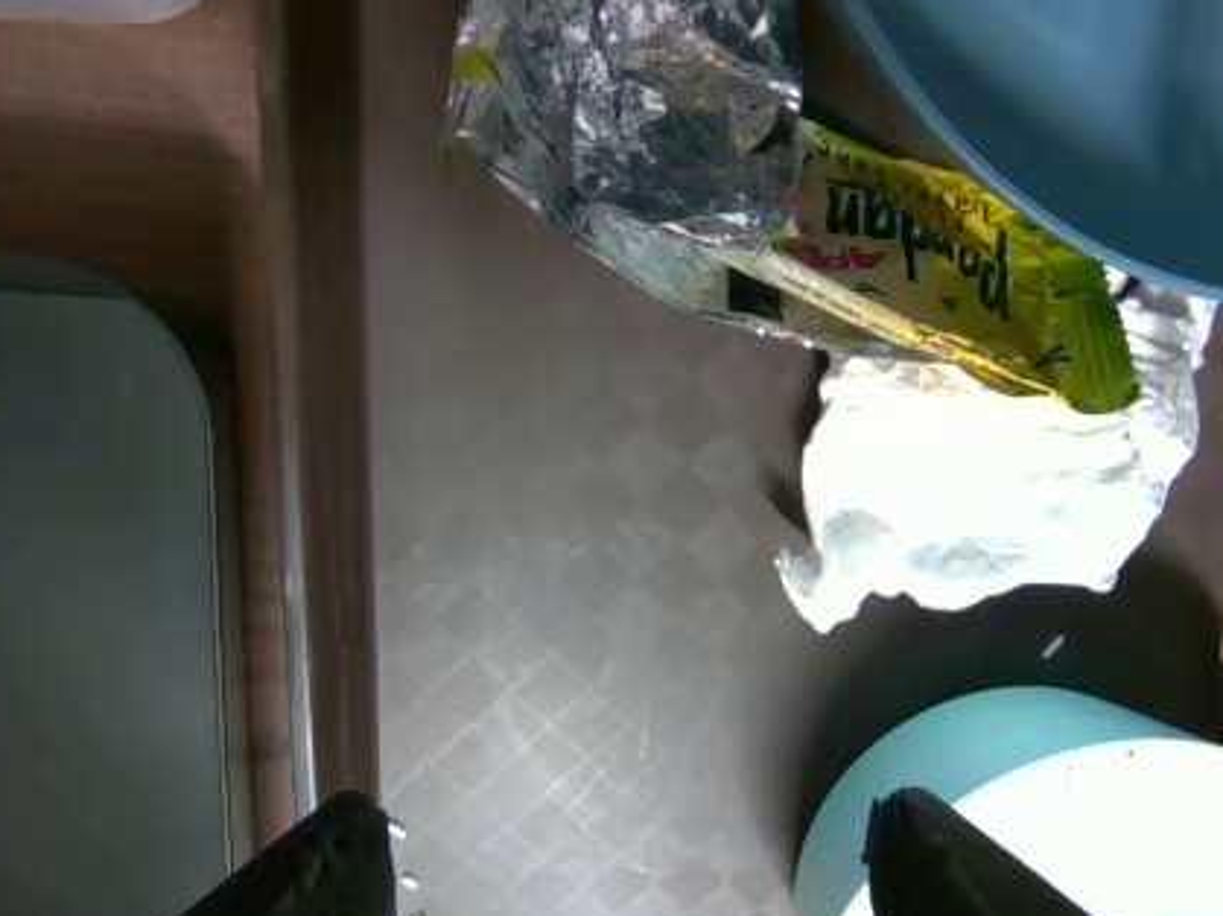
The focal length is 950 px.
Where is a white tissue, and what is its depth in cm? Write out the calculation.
Position in the image: (982, 491)
Endpoints: (804, 482), (1195, 429)
Size in pixels = sqrt((1195 - 804)^2 + (482 - 429)^2) = 395 px
Real size ≈ 8.0 cm
Distance from the camera = focal length * real size / size in pixels = 950 * 8.0 / 395 = 19.2 cm
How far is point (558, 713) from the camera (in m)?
0.21
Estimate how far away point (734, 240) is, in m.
0.14
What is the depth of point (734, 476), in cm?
20.1
